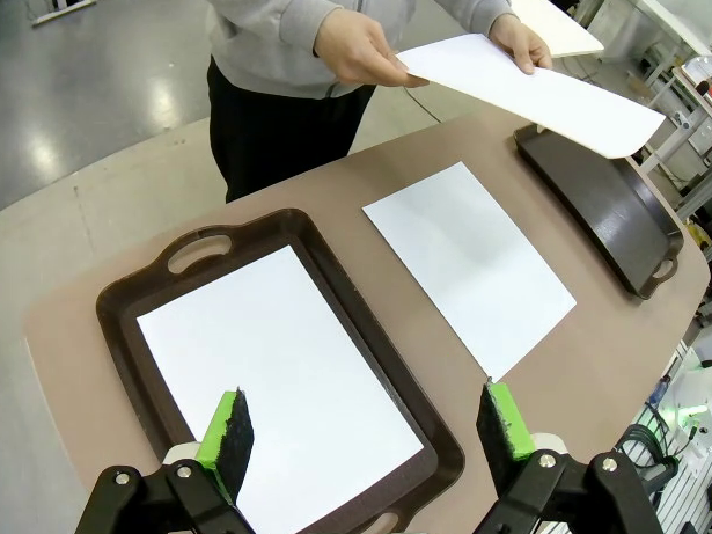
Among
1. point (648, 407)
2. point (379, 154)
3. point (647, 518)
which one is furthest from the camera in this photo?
point (648, 407)

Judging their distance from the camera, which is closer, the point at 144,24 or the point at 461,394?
the point at 461,394

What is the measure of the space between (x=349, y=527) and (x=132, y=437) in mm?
256

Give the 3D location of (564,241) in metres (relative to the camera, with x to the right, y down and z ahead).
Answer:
(0.352, -0.043, 0.646)

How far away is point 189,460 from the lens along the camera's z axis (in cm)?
9.5

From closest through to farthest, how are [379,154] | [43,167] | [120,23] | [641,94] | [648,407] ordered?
[379,154] < [648,407] < [43,167] < [120,23] < [641,94]

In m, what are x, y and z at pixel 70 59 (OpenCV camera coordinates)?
(-1.628, -1.183, 1.772)

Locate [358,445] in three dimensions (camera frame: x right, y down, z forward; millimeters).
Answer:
(3, 197, 434)

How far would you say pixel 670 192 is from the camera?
2407mm

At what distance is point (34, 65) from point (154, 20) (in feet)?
2.634

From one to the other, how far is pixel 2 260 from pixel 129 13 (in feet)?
5.924

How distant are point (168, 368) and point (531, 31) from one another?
24.99 inches

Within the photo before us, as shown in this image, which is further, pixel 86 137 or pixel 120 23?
pixel 120 23

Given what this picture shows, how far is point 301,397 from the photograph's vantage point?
445mm

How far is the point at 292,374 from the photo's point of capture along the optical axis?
0.455 m

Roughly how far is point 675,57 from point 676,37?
4.485 ft

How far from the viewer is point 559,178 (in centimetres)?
70.9

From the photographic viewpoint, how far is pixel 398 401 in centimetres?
46.6

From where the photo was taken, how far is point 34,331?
406 millimetres

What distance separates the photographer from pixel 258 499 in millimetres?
384

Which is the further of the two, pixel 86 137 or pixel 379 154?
pixel 86 137

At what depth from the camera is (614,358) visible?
56.5cm

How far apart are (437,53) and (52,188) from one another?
5.458 ft
